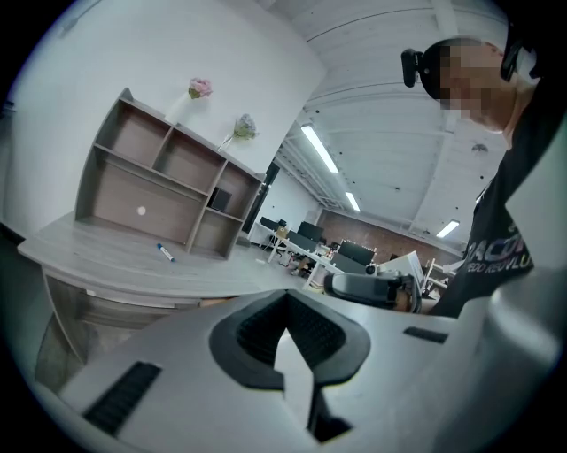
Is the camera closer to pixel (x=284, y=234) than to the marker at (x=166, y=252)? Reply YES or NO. NO.
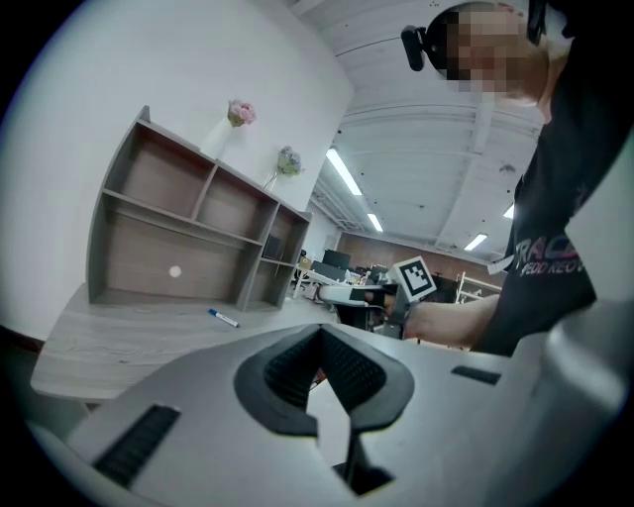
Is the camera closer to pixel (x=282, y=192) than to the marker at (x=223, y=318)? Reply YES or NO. NO.
